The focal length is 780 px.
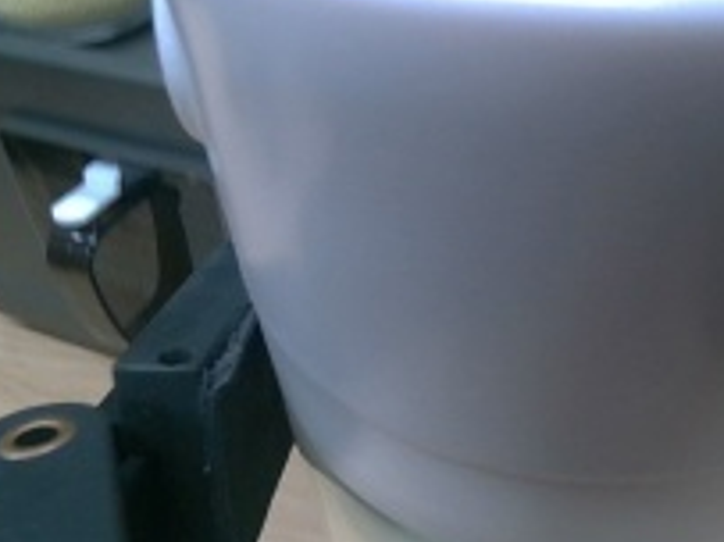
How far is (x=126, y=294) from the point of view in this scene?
0.25 metres

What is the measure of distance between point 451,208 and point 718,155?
1.5 cm

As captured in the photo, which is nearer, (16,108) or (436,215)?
(436,215)

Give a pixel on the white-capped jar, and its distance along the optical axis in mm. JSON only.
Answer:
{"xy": [611, 162], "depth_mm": 40}

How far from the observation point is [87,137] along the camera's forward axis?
22.1 cm

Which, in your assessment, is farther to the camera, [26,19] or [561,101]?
[26,19]

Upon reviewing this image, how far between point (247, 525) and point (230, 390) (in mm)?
15

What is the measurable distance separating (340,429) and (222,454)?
0.038 ft

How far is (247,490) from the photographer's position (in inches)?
3.09

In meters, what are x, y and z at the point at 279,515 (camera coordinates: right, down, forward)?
(-0.024, 0.076, 0.252)

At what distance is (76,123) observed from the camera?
0.22 metres

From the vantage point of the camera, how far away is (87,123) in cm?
21.9

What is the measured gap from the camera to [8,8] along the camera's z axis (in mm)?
250

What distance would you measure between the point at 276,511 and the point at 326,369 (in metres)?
0.20

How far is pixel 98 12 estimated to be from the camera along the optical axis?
9.84 inches

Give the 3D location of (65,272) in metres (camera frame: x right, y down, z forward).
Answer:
(-0.079, 0.000, 0.224)

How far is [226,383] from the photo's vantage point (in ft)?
0.24

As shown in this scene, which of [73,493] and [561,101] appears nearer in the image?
[561,101]
